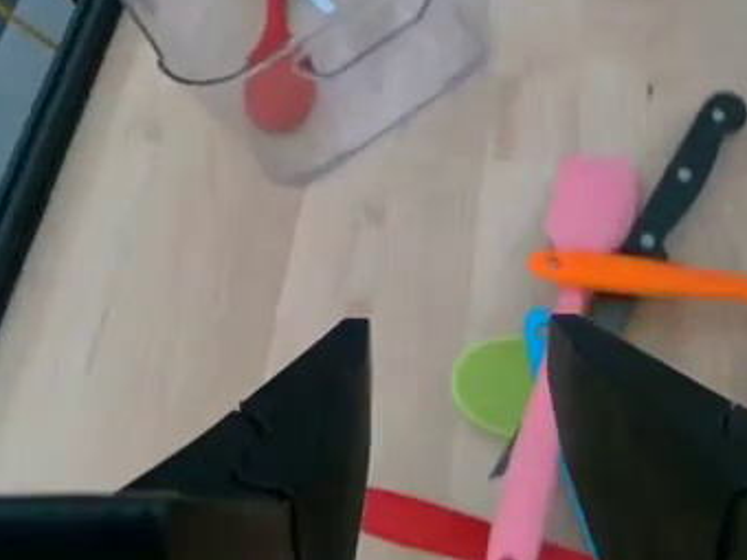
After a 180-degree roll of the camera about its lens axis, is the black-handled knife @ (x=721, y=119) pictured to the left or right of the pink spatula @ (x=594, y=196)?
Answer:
left
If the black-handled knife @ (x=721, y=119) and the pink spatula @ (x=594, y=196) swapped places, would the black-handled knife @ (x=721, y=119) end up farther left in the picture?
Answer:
yes
